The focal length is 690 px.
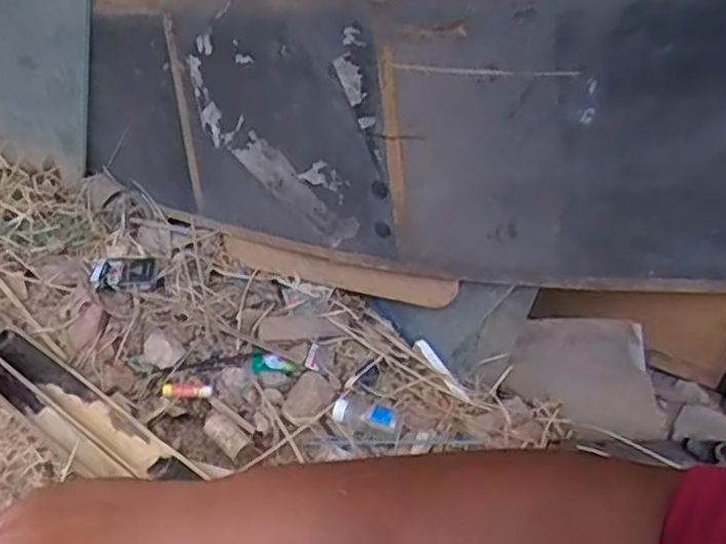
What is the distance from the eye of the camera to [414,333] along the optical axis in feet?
3.513

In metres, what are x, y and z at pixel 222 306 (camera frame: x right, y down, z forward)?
(-0.227, 0.055, 1.112)

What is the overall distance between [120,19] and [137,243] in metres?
0.391

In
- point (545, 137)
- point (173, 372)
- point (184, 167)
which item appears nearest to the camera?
point (545, 137)

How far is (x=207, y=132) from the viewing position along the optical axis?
1137 mm

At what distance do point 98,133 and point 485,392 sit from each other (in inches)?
35.37

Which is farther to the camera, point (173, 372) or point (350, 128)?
point (173, 372)

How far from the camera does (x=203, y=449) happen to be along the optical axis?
0.969 m

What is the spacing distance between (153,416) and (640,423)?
70.8cm

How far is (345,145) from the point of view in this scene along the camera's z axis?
95.6cm

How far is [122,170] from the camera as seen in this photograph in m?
1.347

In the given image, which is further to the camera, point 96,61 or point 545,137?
point 96,61

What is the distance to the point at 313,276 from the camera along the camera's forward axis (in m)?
1.132

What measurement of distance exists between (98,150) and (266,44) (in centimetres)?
56.7

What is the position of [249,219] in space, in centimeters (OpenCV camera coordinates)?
(-19.4, -8.9, 117.2)

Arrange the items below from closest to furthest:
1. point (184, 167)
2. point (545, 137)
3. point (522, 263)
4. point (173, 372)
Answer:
point (545, 137) < point (522, 263) < point (173, 372) < point (184, 167)

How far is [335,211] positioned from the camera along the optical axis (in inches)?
40.39

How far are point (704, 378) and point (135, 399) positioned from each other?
2.802 ft

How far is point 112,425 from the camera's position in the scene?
0.959 metres

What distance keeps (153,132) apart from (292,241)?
0.349 meters

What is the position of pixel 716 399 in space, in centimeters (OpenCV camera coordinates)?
(51.6, 18.7, 103.0)

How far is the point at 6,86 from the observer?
1.409m

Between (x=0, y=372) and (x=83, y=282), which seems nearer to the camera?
(x=0, y=372)
